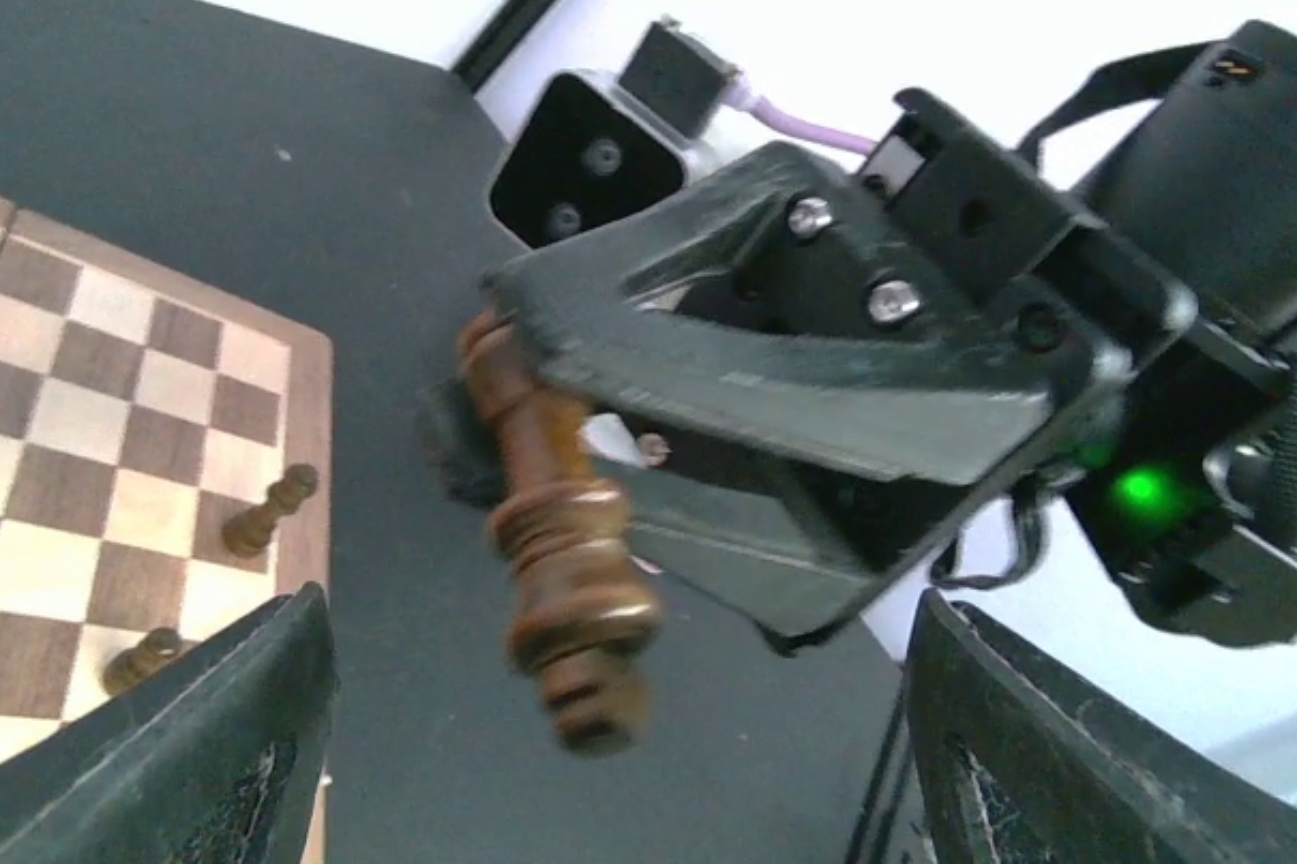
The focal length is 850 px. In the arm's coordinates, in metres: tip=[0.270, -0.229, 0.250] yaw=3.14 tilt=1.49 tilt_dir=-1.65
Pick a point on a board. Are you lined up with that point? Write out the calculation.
Board: pixel (123, 404)
Going straight down, the gripper lands: below the picture
Gap right in the picture ≈ -0.072 m
Gap up in the picture ≈ 0.194 m
Picture right, in the arm's axes = (cos(yaw), sin(yaw)) = (cos(3.14), sin(3.14)) = (-1.000, 0.002)
Picture up, in the arm's axes = (-sin(yaw), cos(yaw)) = (-0.002, -1.000)
Move = gap right × picture right + gap up × picture up = -0.072 × (-1.000, 0.002) + 0.194 × (-0.002, -1.000) = (0.072, -0.194) m
Goal = tip + move = (0.270, -0.229) + (0.072, -0.194) = (0.342, -0.423) m
Distance to move = √(0.072² + (-0.194)²) = 0.207 m
Lined up (within 0.02 m)? 0.207 ≥ 0.02, so no
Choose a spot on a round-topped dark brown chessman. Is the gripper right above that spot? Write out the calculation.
Round-topped dark brown chessman: pixel (245, 532)
Going straight down, the gripper lands: below the picture
Gap right in the picture ≈ -0.010 m
Gap up in the picture ≈ 0.163 m
Picture right, in the arm's axes = (cos(yaw), sin(yaw)) = (cos(3.14), sin(3.14)) = (-1.000, 0.002)
Picture up, in the arm's axes = (-sin(yaw), cos(yaw)) = (-0.002, -1.000)
Move = gap right × picture right + gap up × picture up = -0.010 × (-1.000, 0.002) + 0.163 × (-0.002, -1.000) = (0.010, -0.163) m
Goal = tip + move = (0.270, -0.229) + (0.010, -0.163) = (0.280, -0.392) m
Distance to move = √(0.010² + (-0.163)²) = 0.163 m
Lined up (within 0.02 m)? 0.163 ≥ 0.02, so no
